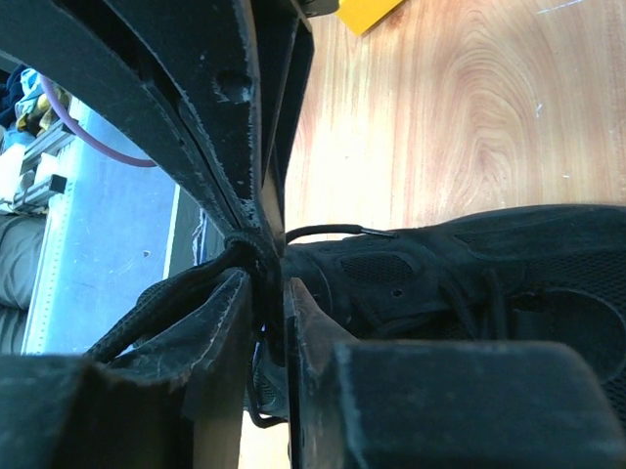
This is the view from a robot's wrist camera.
Query: Hey, is the black shoe within 15 cm of your fingertips right now?
Result: yes
